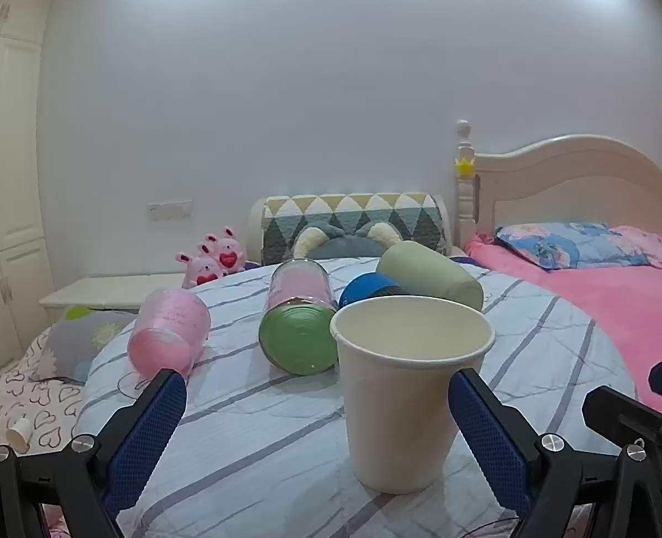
how far the surface at (151,484) from the round striped table at (224,471)
Tell me briefly.

Roughly 4.4 centimetres.

What's farther from the viewpoint: the paper cup at (405,399) or the surface at (33,222)? Tell me briefly.

The surface at (33,222), by depth.

How far does the camera sit from the round striped table at (224,471)? Tell me briefly.

Approximately 15.5 centimetres.

